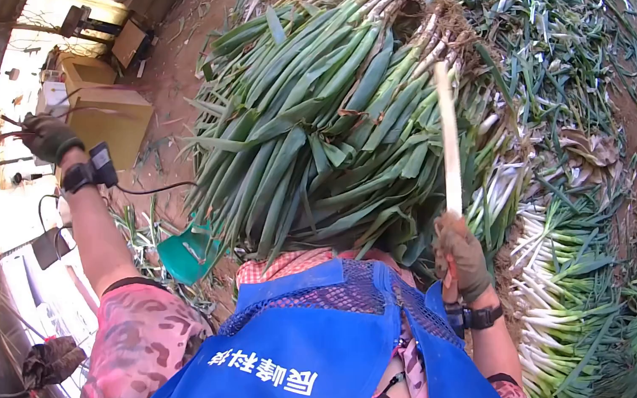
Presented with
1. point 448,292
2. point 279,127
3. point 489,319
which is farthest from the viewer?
point 279,127

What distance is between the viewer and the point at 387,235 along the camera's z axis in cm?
75.5

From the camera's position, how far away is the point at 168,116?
1380 millimetres

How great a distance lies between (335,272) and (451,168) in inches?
10.88

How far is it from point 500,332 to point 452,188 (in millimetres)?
266

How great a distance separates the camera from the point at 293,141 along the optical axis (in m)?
0.55

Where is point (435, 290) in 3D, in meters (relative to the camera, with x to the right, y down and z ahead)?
(0.166, 0.132, 0.329)

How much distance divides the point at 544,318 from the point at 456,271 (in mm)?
886

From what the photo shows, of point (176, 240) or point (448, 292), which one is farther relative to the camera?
point (176, 240)

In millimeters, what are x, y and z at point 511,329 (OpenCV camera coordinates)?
(759, 524, 724)

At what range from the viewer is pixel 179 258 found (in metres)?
1.17

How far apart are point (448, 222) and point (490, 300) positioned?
154 millimetres

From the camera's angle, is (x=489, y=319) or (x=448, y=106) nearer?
(x=489, y=319)

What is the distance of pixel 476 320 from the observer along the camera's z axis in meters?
0.33

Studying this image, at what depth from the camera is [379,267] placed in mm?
379

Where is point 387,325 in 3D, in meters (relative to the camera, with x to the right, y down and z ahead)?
(0.063, 0.118, 0.216)

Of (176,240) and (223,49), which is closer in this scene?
(223,49)

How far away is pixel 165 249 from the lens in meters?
1.14

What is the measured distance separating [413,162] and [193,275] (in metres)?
1.17

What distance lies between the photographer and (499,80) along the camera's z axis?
701 mm

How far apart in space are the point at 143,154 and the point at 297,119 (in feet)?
5.05

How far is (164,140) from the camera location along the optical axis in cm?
144.9

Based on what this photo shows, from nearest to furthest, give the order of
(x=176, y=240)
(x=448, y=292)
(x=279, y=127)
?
(x=448, y=292) < (x=279, y=127) < (x=176, y=240)
